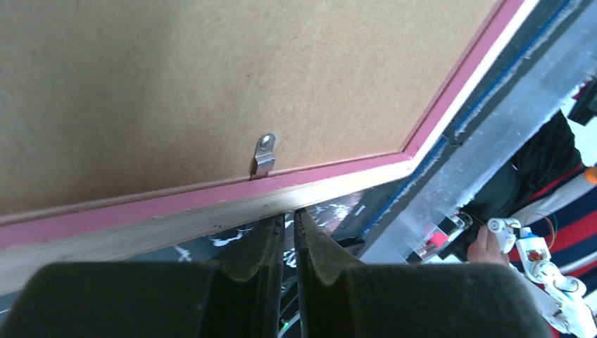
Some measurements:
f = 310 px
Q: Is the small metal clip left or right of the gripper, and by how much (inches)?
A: 0.4 left
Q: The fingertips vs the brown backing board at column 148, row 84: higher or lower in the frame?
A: Lower
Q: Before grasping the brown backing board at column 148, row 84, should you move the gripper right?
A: No
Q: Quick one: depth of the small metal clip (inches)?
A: 4.7
